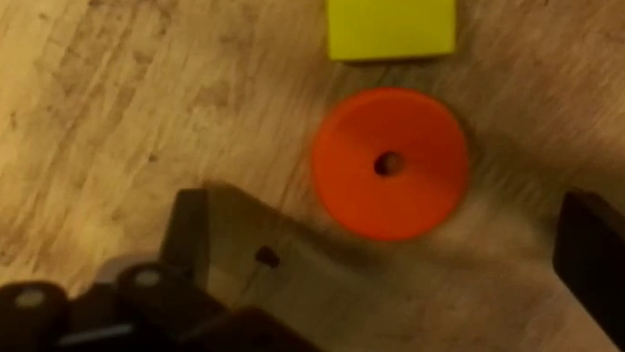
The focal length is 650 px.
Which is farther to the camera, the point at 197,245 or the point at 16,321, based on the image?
the point at 197,245

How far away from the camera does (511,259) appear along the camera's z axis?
173 millimetres

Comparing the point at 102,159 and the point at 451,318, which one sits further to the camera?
the point at 451,318

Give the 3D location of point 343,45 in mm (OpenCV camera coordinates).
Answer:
(7, -29, 142)

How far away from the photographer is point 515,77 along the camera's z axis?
0.519 feet

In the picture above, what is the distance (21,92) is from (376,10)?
85 millimetres

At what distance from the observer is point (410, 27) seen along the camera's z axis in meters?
0.142

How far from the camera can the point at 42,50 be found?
148 millimetres

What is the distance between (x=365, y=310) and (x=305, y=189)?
37 millimetres

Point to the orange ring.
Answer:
(390, 165)

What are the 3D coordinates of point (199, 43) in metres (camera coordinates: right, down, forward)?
(-0.027, -0.031, 0.150)

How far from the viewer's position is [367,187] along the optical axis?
0.153 m

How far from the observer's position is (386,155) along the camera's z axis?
0.155m

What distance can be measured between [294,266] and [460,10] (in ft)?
0.244

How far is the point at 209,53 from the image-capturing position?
0.495 ft

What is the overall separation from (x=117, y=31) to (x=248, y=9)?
3.1 cm

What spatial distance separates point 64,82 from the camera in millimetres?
150

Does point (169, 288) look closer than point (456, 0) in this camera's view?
Yes
